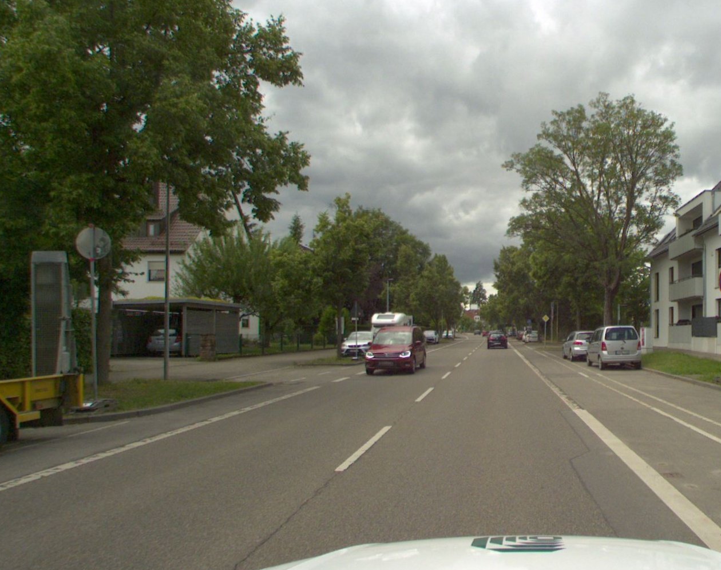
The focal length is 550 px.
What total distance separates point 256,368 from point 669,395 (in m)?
17.6

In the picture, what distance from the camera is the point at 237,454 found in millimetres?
7644

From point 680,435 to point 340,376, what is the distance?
1419cm

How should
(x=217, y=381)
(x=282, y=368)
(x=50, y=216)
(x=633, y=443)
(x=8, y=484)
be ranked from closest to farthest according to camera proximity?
1. (x=633, y=443)
2. (x=8, y=484)
3. (x=50, y=216)
4. (x=217, y=381)
5. (x=282, y=368)

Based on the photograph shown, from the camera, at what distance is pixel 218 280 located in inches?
1314

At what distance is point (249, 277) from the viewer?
34044 millimetres

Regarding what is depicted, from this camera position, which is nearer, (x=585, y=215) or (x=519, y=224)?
(x=519, y=224)

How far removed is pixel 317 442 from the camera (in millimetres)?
8243

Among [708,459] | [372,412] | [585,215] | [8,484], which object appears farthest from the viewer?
[585,215]

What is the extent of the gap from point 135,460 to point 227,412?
4.13 meters

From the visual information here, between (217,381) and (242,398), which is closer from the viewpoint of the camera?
(242,398)

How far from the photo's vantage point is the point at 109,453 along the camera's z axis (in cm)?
832

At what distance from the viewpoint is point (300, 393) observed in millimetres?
14979

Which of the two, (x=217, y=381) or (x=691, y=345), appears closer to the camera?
(x=217, y=381)

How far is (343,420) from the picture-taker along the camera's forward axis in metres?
10.1

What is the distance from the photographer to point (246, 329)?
154 ft

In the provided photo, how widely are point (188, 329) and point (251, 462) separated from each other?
22670mm

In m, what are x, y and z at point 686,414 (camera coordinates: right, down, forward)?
(5.69, 2.23, 8.58)

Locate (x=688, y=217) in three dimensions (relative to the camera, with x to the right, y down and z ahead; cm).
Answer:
(2211, -473, 3389)

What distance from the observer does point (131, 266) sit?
18.0 m

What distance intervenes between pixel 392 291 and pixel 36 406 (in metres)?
44.9

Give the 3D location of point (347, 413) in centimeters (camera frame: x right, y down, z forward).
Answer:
(-16, 244, 1092)

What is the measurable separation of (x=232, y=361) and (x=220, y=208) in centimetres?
1200
